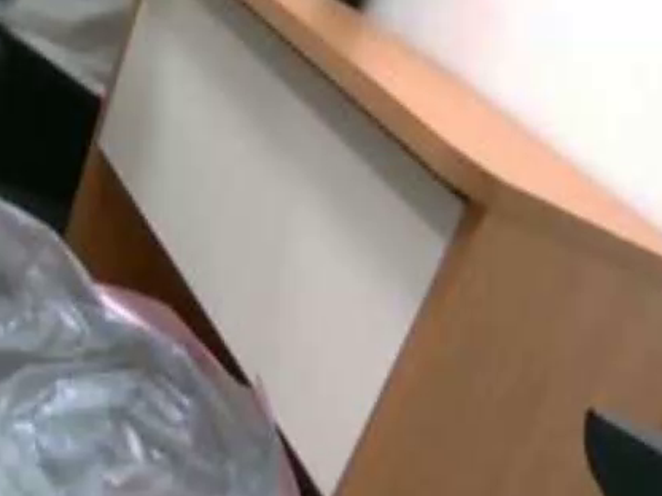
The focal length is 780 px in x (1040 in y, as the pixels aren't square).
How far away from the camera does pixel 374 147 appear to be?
44.2 cm

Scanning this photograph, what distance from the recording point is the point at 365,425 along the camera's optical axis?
42.9cm

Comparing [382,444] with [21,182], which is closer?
[382,444]

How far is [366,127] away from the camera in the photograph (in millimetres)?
447

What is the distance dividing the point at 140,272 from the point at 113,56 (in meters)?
0.16

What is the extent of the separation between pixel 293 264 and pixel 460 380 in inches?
4.47

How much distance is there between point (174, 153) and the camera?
58.7 centimetres

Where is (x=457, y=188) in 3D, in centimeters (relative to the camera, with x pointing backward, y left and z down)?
(-40.1, -6.1, -2.1)

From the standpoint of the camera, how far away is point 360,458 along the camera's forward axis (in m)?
0.43

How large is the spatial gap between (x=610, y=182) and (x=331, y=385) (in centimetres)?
36.4

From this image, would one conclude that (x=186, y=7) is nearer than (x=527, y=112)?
Yes

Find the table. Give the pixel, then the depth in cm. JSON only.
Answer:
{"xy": [449, 420], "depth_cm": 45.3}

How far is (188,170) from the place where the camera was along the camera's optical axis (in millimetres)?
570

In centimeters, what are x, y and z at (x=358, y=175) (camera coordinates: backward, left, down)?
(-44.8, -1.4, -3.0)

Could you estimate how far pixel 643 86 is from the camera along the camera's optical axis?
0.70 m

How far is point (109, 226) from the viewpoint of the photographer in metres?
0.71

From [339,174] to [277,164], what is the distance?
0.179 feet

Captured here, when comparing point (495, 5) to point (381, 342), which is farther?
point (495, 5)
